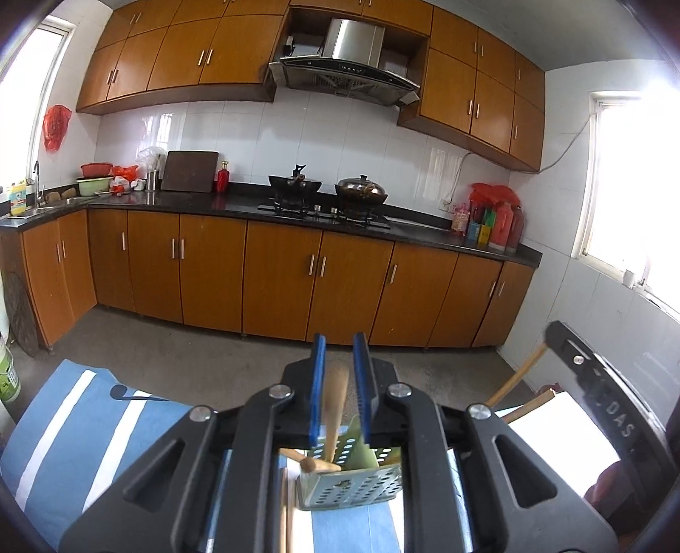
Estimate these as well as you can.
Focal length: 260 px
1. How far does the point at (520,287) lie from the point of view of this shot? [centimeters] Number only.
154.1
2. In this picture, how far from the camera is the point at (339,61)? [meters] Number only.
1.006
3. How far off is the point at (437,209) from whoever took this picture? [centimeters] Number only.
185.8
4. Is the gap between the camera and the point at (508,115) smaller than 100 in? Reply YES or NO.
YES.
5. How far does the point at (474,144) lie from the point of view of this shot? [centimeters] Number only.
148.5
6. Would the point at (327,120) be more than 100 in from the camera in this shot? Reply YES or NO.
NO.
